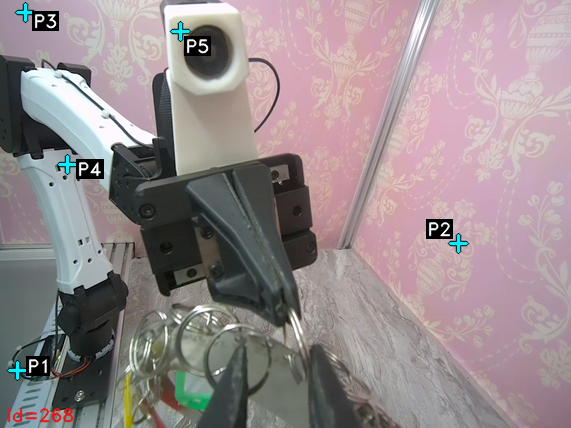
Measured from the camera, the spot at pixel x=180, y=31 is 11 centimeters away.
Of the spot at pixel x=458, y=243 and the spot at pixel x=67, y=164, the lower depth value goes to the spot at pixel x=67, y=164.
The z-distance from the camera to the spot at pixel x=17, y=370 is 44 centimeters.
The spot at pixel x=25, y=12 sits 49 centimeters from the camera.
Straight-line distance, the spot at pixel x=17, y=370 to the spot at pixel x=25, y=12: 59 centimeters.
